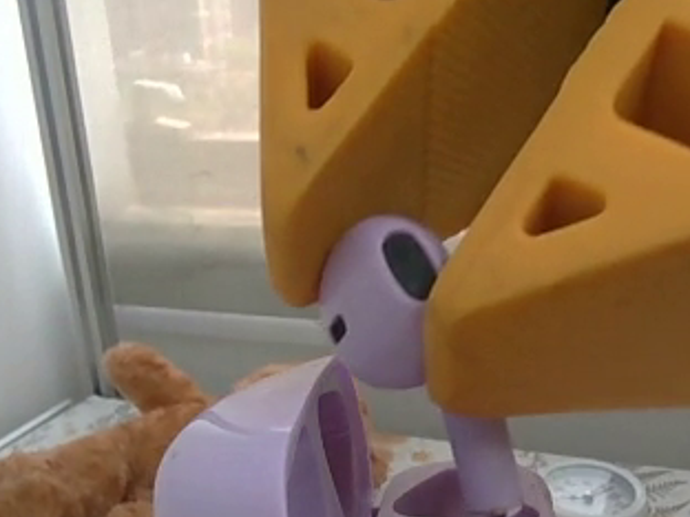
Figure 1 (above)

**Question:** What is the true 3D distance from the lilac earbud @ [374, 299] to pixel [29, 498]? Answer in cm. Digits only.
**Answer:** 52.5

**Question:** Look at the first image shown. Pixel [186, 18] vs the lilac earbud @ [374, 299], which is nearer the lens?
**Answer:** lilac earbud @ [374, 299]

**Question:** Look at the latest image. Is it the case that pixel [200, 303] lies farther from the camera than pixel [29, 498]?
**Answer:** Yes.

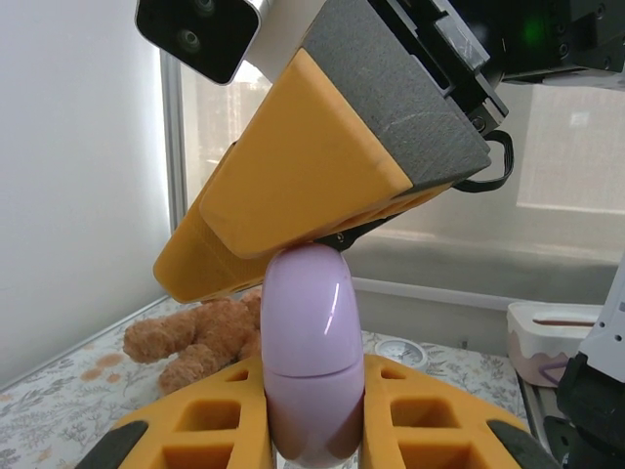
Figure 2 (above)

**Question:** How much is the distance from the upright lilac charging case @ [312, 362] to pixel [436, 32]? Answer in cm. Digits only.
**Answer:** 9.7

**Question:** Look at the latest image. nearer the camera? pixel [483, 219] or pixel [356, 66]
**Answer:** pixel [356, 66]

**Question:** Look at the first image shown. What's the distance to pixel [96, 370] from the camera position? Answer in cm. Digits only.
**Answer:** 95.3

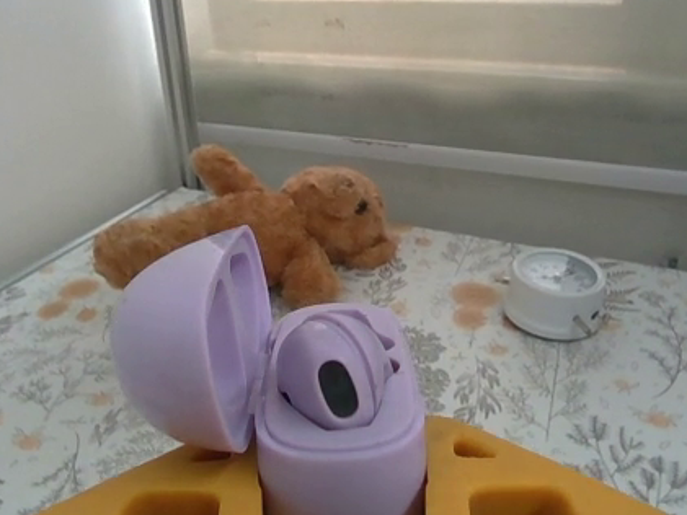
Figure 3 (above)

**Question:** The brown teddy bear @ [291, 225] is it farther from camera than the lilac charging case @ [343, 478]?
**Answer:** Yes.

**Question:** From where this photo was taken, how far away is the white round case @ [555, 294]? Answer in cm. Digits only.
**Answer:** 54.1

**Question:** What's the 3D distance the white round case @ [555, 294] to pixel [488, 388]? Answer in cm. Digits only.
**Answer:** 10.1

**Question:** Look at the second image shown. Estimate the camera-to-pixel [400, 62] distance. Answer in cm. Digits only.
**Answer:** 8.5

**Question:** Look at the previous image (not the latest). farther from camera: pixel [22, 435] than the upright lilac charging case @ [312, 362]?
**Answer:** Yes.

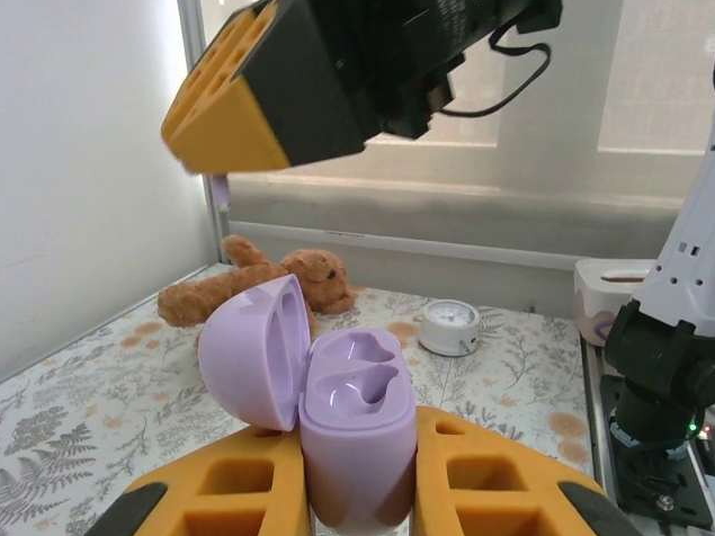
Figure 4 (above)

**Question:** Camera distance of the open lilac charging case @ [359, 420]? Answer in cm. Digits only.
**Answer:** 6.9

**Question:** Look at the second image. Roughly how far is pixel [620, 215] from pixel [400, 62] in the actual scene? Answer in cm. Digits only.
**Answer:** 79.1

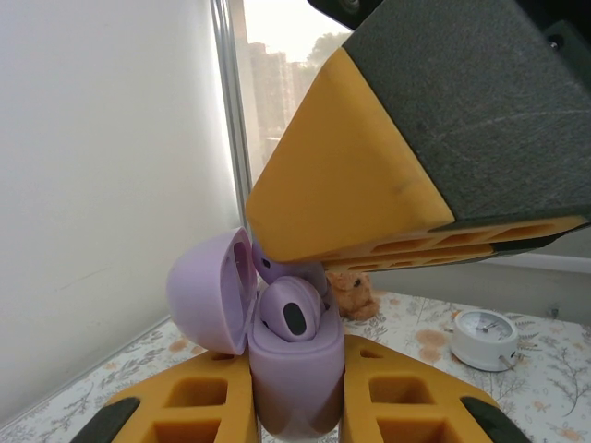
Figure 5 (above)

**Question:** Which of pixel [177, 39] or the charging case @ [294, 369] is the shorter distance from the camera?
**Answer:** charging case @ [294, 369]

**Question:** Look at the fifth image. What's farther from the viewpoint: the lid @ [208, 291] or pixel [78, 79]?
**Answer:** pixel [78, 79]

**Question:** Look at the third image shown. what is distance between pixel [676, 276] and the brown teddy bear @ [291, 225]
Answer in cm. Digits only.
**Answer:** 38.7

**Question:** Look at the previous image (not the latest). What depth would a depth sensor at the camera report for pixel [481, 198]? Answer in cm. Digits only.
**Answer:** 80.7

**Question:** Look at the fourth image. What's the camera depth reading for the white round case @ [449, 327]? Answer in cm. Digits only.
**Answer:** 60.1

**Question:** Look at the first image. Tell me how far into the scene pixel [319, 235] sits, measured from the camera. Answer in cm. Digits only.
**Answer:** 7.8

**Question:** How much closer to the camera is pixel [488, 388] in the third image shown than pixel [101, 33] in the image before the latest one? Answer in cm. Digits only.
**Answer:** 18.9

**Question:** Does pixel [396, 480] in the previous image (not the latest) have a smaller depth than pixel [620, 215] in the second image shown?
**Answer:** Yes.

